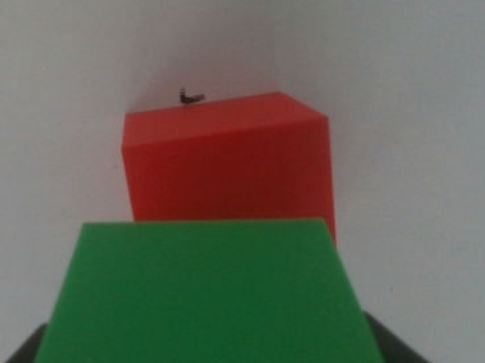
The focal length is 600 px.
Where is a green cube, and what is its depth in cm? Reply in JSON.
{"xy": [209, 354], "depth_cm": 9.2}
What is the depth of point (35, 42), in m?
0.170
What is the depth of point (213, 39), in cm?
17.4
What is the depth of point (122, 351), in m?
0.092
